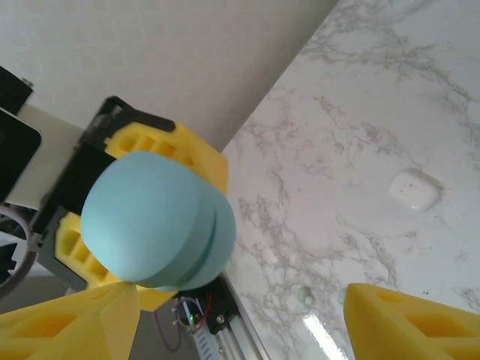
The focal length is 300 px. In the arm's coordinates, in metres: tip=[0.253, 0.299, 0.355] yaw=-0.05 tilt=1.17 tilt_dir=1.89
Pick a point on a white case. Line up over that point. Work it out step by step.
White case: pixel (414, 189)
Going straight down, the gripper lands at: (453, 352)
Error right in the image ≈ 0.021 m (measured in the arm's xy plane; from this camera angle, the point appears left of the landing spot)
Error up in the image ≈ 0.182 m
Image right, in the arm's axes = (cos(yaw), sin(yaw)) = (cos(-0.05), sin(-0.05)) = (0.999, -0.050)
Image up, in the arm's axes = (-sin(yaw), cos(yaw)) = (0.050, 0.999)
Move = error right × image right + error up × image up = 0.021 × (0.999, -0.050) + 0.182 × (0.050, 0.999) = (0.030, 0.181) m
Goal = tip + move = (0.253, 0.299) + (0.030, 0.181) = (0.283, 0.480) m
Length of the move = √(0.030² + 0.181²) = 0.183 m
Lined up already (within 0.02 m)? 0.183 ≥ 0.02, so no
